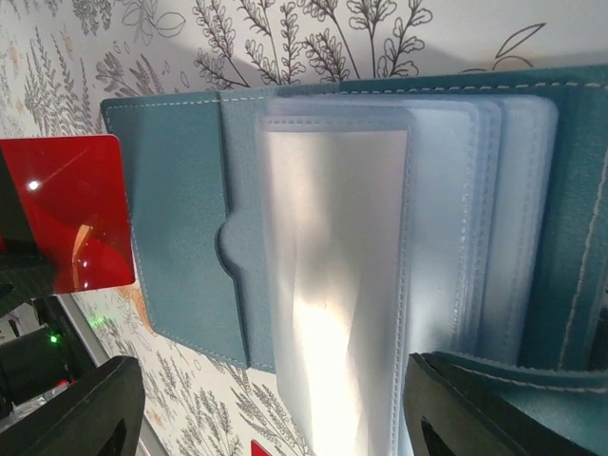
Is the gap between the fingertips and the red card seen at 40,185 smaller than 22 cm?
Yes.
